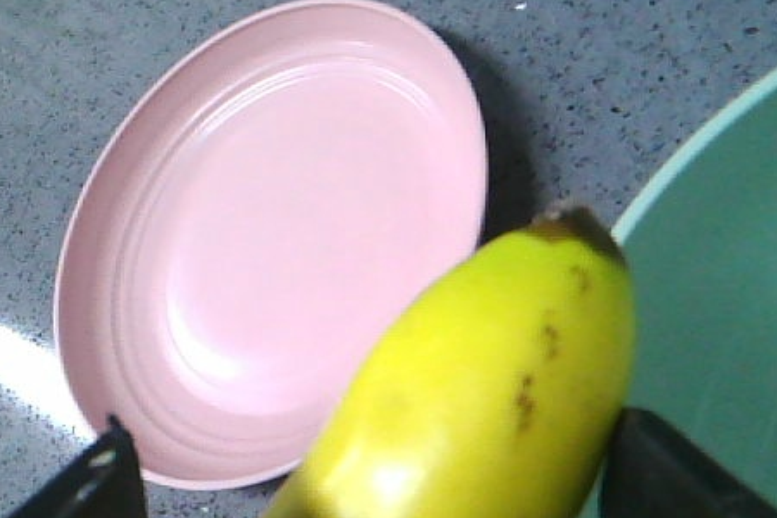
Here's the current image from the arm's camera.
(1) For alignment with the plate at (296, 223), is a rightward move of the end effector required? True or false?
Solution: false
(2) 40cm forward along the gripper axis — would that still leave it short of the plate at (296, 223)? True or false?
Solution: false
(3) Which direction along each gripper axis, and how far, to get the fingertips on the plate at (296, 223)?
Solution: 2.0cm to the left, 3.7cm down, 22.6cm forward
